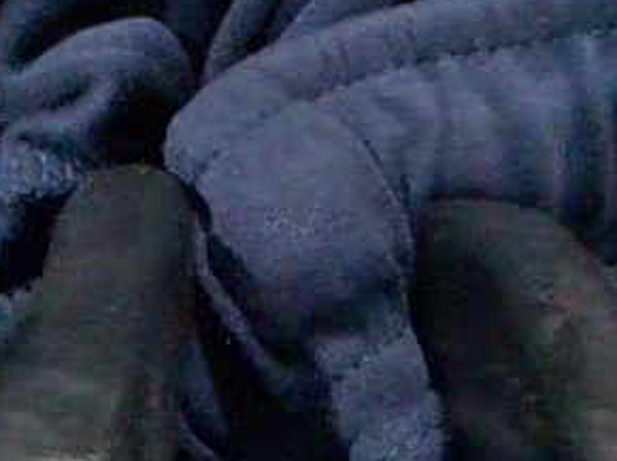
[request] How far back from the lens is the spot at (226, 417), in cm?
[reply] About 9.2 centimetres
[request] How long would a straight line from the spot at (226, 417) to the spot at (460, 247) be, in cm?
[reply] About 3.2 centimetres
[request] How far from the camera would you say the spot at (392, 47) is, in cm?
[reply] About 9.1 centimetres
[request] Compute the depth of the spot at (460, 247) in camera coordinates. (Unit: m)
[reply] About 0.080 metres
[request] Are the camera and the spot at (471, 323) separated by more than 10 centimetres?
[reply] Nope
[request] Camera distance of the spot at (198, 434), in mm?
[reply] About 96 millimetres
